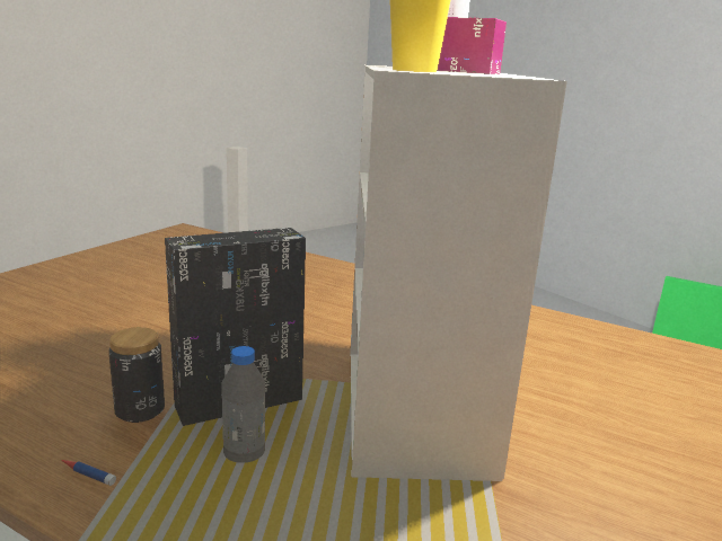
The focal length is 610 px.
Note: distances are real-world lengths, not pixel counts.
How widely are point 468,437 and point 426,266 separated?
0.820 feet

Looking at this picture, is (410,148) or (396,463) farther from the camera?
(396,463)

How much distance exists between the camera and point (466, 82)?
2.145ft

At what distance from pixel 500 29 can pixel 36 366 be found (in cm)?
92.7

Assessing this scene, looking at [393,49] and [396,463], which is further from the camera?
[396,463]

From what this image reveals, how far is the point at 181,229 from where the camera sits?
1887 mm

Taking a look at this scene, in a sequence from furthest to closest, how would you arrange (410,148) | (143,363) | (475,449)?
(143,363) > (475,449) > (410,148)

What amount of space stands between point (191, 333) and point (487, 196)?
1.507ft

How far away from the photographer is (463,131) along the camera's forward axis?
2.202 ft

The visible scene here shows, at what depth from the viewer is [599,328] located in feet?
4.384

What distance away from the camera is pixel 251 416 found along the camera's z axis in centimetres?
81.8

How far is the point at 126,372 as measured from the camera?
2.886 ft

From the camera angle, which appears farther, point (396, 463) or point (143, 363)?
point (143, 363)

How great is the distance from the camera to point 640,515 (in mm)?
781

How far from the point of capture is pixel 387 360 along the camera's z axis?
2.507 feet

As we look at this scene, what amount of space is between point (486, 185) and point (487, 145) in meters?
0.045

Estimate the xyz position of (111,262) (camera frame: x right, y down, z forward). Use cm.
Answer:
(-64.8, -2.2, 157.4)

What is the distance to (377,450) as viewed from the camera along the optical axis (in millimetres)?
809

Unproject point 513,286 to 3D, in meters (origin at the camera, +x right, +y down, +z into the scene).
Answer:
(0.185, 0.020, 0.735)

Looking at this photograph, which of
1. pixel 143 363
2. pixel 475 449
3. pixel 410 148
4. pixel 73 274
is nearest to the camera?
pixel 410 148

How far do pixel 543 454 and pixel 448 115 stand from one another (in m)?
0.525

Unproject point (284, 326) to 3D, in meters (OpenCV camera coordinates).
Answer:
(-0.117, 0.086, 0.937)

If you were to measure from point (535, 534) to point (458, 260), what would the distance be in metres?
0.348
